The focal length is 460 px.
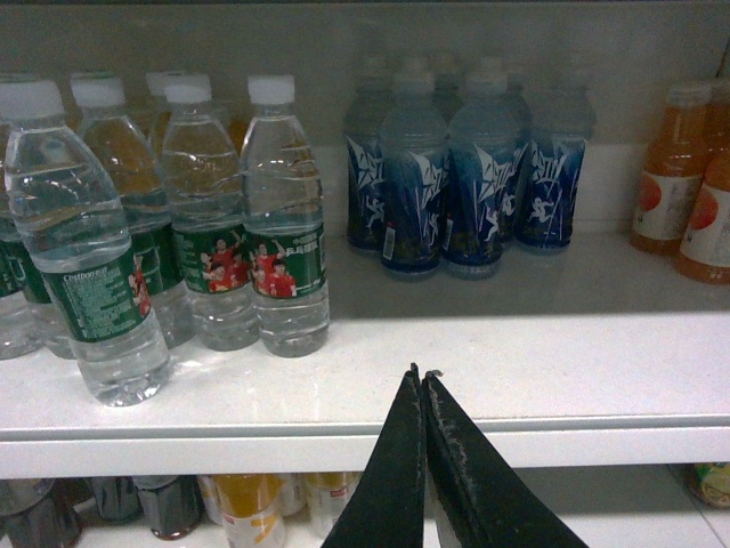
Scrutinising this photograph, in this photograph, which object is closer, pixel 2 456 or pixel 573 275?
pixel 2 456

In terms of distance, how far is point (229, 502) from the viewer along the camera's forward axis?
0.472 m

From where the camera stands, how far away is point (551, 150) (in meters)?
0.511

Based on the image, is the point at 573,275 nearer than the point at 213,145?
No

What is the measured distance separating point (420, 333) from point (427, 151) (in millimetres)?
181

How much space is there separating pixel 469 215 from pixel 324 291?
0.194m

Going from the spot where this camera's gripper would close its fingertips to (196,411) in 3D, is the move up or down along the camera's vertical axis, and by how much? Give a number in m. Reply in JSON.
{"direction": "down", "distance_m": 0.074}

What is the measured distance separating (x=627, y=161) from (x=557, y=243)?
0.503ft

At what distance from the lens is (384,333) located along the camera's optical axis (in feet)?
1.414

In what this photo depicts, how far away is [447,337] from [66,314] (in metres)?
0.302

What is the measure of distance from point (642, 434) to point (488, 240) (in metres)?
0.241

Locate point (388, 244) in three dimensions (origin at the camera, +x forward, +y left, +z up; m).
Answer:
(0.508, -0.017, 0.044)

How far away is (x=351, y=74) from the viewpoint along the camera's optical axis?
532 millimetres

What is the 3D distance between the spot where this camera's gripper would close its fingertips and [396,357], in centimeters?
30.1

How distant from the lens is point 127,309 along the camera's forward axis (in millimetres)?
314

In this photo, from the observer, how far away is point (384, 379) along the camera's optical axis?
375 millimetres

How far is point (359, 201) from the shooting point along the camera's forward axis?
54.3cm

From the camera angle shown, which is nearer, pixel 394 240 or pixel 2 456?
pixel 2 456

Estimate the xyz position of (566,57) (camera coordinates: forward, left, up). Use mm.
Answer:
(531, -228, 267)

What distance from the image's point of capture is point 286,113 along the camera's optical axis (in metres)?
0.323

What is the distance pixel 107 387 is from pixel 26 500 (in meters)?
0.278

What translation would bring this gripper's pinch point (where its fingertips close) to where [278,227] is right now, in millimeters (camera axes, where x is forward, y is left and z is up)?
(236, 79, 65)

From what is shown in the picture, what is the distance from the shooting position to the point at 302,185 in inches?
13.20

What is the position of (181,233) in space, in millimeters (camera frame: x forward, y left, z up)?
(349, 147, 39)

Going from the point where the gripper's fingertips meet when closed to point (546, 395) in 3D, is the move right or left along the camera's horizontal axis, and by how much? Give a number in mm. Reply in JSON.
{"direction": "right", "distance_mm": 128}
